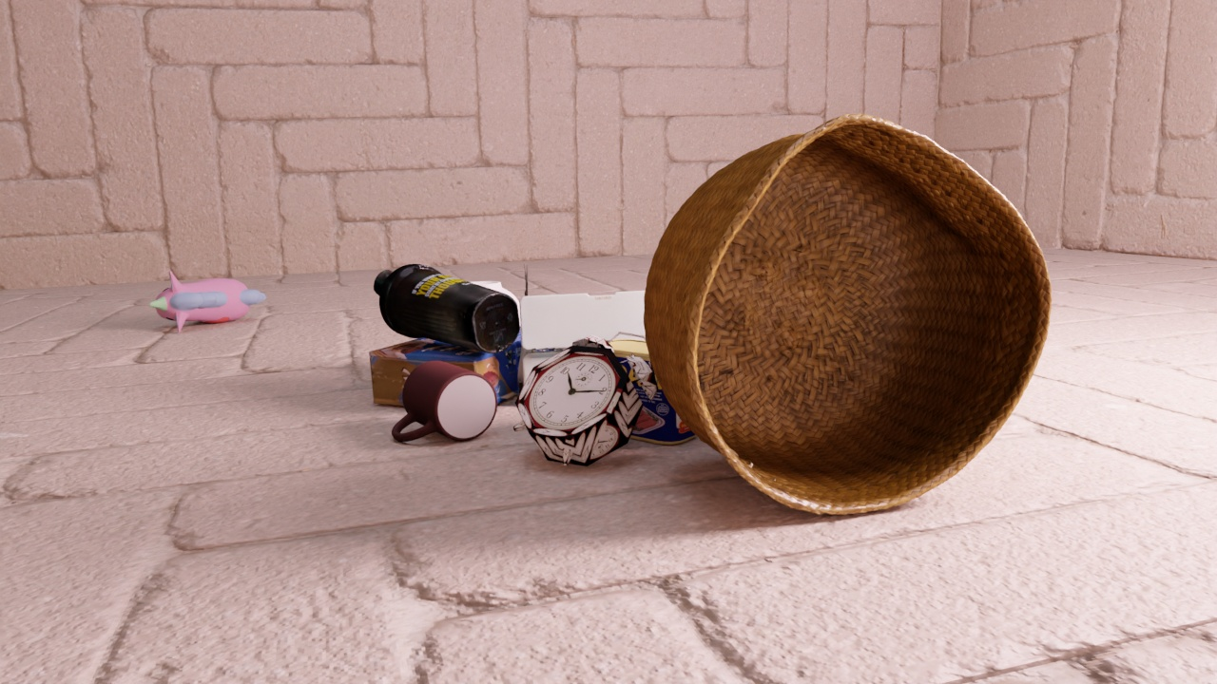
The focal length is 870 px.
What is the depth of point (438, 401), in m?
0.89
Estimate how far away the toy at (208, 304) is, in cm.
176.7
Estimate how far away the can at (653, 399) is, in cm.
90.9
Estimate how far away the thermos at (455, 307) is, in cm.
106.5
